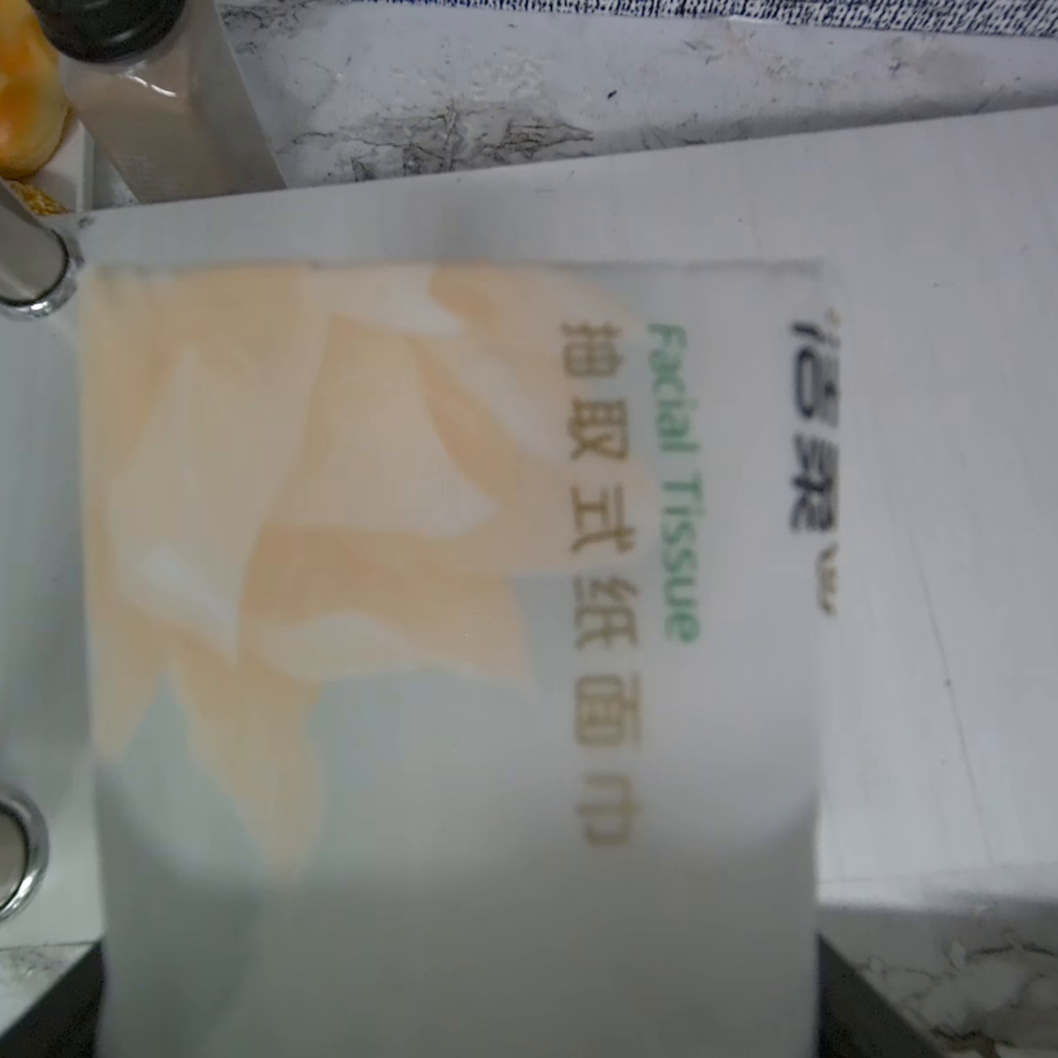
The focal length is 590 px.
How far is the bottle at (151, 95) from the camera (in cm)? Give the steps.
Physical size ~ 5.2 cm
Edges: (83, 122), (236, 63)
Size in pixels = sqrt((236 - 83)**2 + (122 - 63)**2) = 164 px
Distance from the camera = focal length * physical size / size in pixels = 590 * 5.2 / 164 = 18.7 cm
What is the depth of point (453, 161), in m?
0.268
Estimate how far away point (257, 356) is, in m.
0.060
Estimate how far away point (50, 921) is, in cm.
14.3
